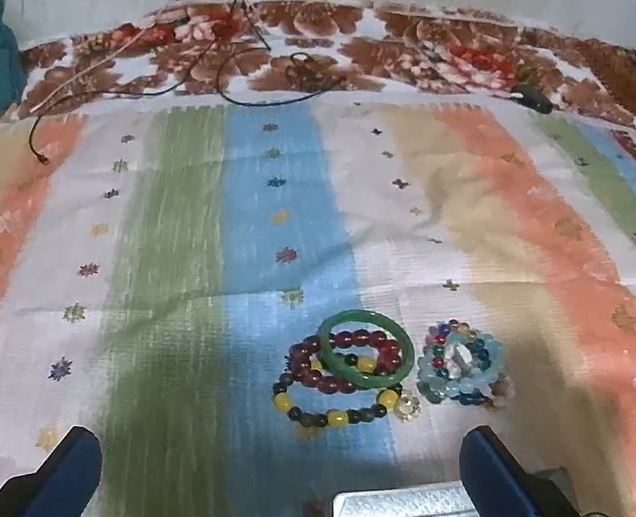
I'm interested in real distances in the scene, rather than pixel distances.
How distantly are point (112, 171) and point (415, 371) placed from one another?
1.327 ft

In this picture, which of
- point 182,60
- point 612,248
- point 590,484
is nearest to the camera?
point 590,484

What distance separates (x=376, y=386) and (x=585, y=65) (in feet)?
3.117

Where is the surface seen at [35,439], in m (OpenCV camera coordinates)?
(-0.196, 0.122, 0.244)

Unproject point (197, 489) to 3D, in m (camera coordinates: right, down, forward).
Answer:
(-0.073, 0.140, 0.237)

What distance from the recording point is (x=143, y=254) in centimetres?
38.7

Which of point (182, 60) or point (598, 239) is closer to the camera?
point (598, 239)

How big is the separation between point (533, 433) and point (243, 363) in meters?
0.222

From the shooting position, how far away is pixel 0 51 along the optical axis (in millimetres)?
634

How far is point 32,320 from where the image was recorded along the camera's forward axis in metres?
0.319

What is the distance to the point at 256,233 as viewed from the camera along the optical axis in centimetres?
41.6

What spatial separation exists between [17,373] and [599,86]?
3.657 feet

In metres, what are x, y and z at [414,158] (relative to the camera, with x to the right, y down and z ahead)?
(0.119, -0.124, 0.532)

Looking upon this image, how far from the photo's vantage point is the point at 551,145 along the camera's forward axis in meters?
0.612

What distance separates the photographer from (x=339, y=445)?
272mm

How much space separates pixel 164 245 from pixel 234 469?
22.6 centimetres

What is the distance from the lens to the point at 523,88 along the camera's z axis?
74.5 cm

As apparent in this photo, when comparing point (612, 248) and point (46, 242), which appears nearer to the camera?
point (46, 242)

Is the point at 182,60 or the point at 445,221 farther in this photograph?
the point at 182,60

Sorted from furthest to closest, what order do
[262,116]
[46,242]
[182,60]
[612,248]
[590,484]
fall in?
[182,60] → [262,116] → [612,248] → [46,242] → [590,484]

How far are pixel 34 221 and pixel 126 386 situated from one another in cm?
25.8

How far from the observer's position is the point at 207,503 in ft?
0.757

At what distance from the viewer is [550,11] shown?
0.870 m
